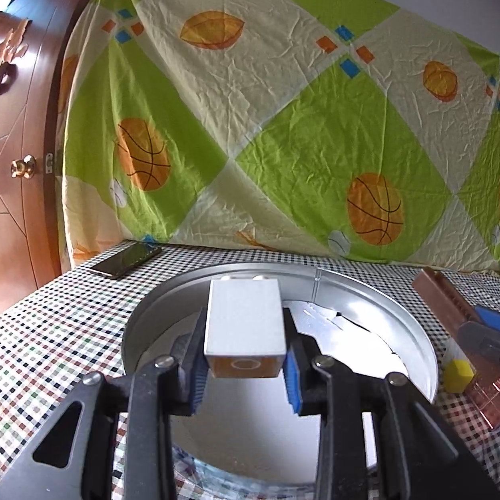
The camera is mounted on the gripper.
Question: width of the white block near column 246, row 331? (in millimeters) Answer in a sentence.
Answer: Width-wise, the white block near column 246, row 331 comes in at 31 millimeters.

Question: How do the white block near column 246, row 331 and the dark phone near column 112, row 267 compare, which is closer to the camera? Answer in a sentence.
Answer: Comparing the white block near column 246, row 331 with the dark phone near column 112, row 267, the nearer to the camera is the white block.

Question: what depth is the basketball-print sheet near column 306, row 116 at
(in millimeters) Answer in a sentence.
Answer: The estimated depth of the basketball-print sheet near column 306, row 116 from the camera is 414 millimeters.

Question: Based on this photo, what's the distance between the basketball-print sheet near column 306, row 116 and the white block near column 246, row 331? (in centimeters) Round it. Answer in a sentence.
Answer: The distance of the basketball-print sheet near column 306, row 116 from the white block near column 246, row 331 is about 46 centimeters.

